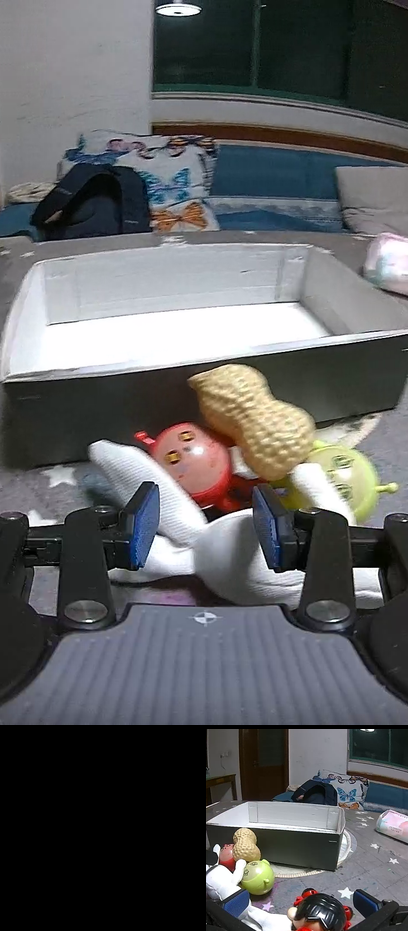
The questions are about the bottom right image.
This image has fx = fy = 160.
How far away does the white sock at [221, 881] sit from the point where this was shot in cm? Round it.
17 cm.
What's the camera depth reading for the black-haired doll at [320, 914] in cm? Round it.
13 cm.
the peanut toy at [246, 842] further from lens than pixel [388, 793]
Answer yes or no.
No.
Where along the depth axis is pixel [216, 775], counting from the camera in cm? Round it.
248 cm.
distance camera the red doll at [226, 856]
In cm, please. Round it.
24 cm.
